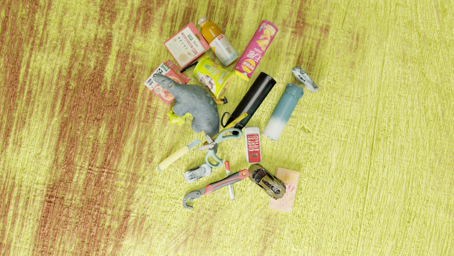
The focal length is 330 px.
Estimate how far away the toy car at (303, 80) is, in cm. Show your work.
Edge pixels: (293, 67), (315, 92)
Actual span across the line of sight ≈ 11.9 cm
Span in pixels = √((315 − 293)² + (92 − 67)²) = 33 px
Distance = focal length × actual span / span in pixels = 330 × 11.9 / 33 = 119.0 cm
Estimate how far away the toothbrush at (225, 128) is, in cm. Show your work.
Edge pixels: (203, 144), (246, 112)
Actual span across the line of sight ≈ 18.7 cm
Span in pixels = √((246 − 203)² + (144 − 112)²) = 54 px
Distance = focal length × actual span / span in pixels = 330 × 18.7 / 54 = 114.3 cm
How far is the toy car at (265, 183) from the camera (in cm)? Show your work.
Edge pixels: (250, 166), (283, 195)
Actual span across the line of sight ≈ 16.1 cm
Span in pixels = √((283 − 250)² + (195 − 166)²) = 44 px
Distance = focal length × actual span / span in pixels = 330 × 16.1 / 44 = 120.8 cm
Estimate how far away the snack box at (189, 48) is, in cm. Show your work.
Edge pixels: (172, 56), (201, 35)
Actual span across the line of sight ≈ 12.8 cm
Span in pixels = √((201 − 172)² + (56 − 35)²) = 36 px
Distance = focal length × actual span / span in pixels = 330 × 12.8 / 36 = 117.3 cm
